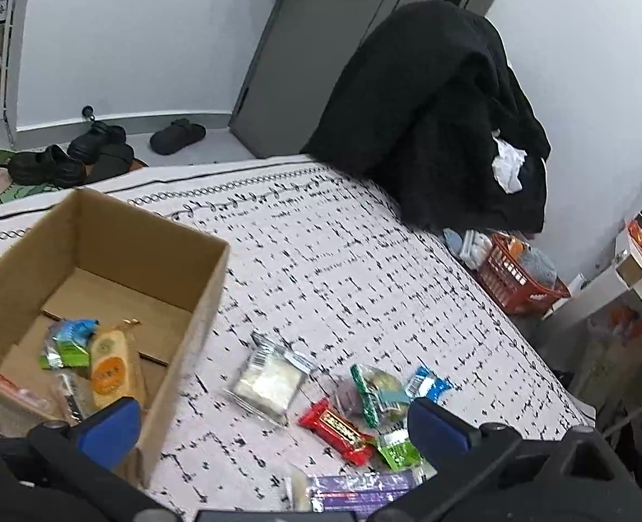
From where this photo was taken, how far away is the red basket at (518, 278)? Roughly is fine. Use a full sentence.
The scene depth at the red basket at (518, 278) is 0.62 m.
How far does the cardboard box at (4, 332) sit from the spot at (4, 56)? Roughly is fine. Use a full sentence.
Measured point to point, the spot at (4, 56) and the cardboard box at (4, 332) are 1.39 m apart.
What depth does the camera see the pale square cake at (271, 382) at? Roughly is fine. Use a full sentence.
The distance between the lens and the pale square cake at (271, 382) is 0.33 m.
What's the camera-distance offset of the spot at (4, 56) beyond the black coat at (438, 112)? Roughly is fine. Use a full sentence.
Behind the black coat at (438, 112), at a greater camera distance, sits the spot at (4, 56), by 0.39 m.
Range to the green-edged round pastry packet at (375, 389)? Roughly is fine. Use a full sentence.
As far as I can tell, the green-edged round pastry packet at (375, 389) is 0.35 m from the camera.
